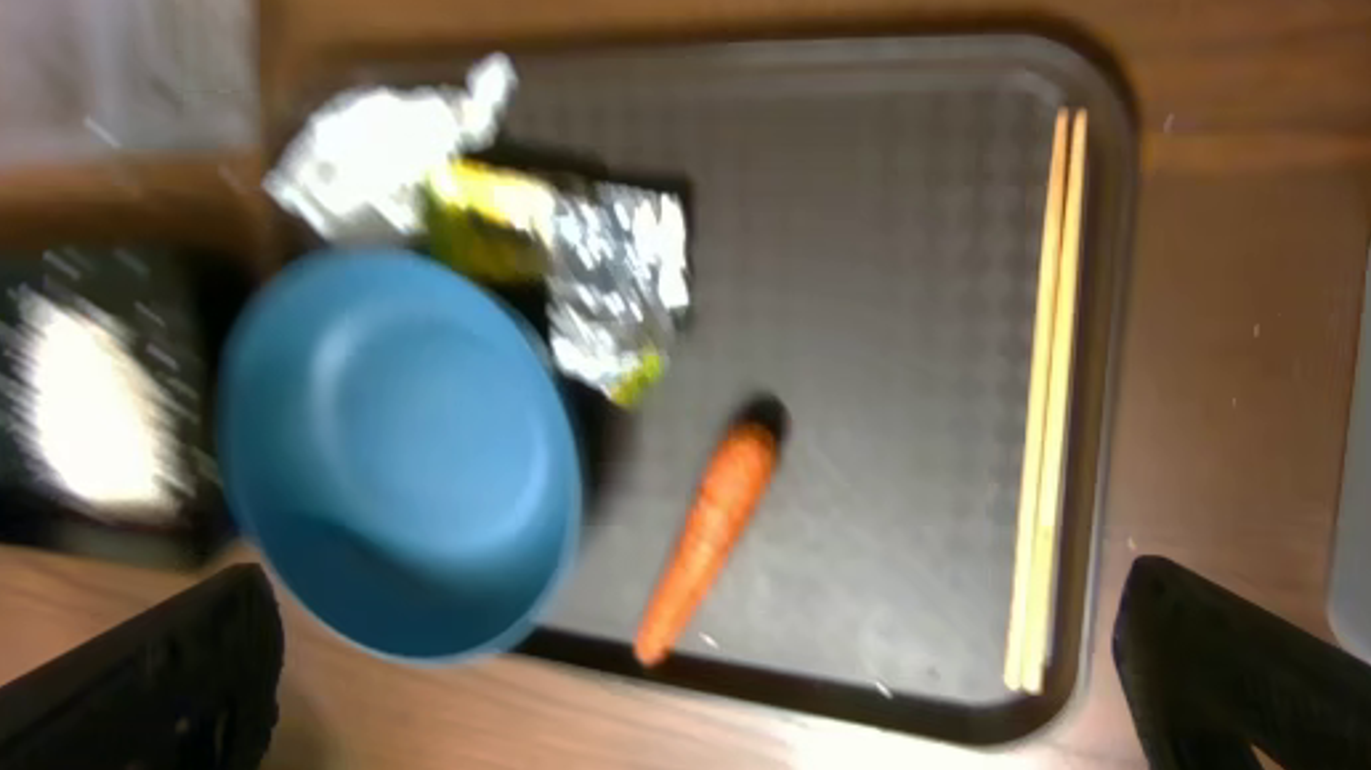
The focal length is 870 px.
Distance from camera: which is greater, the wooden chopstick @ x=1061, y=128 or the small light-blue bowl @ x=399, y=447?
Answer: The small light-blue bowl
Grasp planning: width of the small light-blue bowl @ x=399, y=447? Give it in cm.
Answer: About 18.4 centimetres
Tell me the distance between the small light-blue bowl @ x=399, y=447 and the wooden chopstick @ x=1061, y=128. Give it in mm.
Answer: About 355 millimetres
